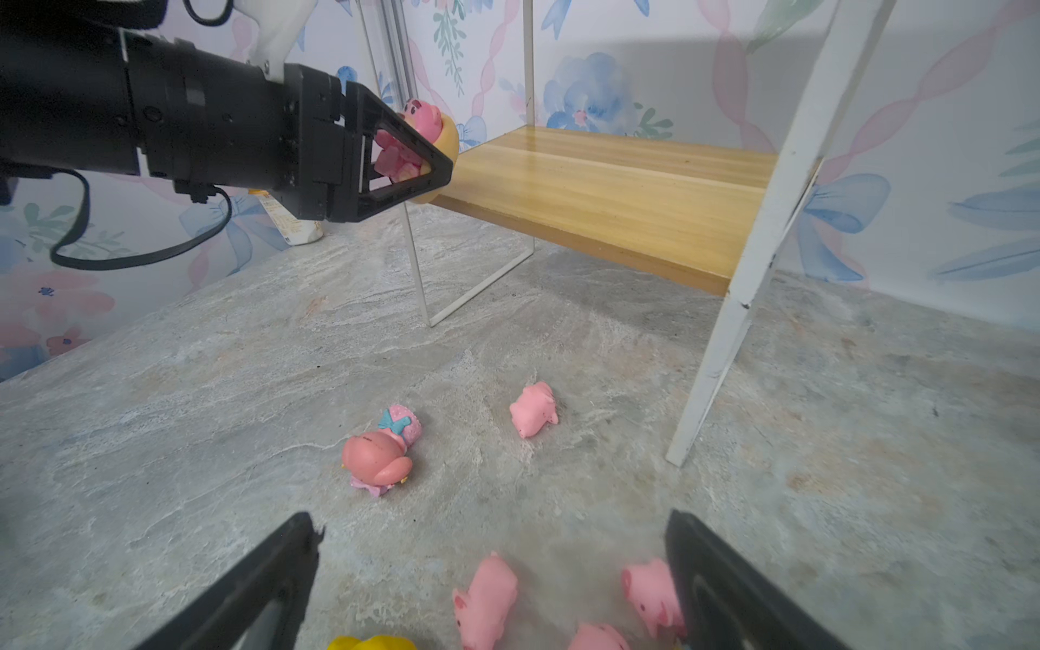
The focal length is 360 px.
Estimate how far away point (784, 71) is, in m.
0.398
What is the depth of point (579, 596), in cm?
22.7
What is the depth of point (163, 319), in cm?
50.2
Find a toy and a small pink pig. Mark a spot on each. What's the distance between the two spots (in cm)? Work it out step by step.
Toy: at (532, 409), depth: about 30.2 cm
Small pink pig: at (482, 605), depth: about 20.3 cm
Offset in the image plane: about 8.9 cm
Depth offset = 30.2 - 20.3 = 9.9 cm
Straight-line distance = sqrt(offset in the image plane^2 + depth offset^2) = sqrt(8.9^2 + 9.9^2) = 13.3 cm
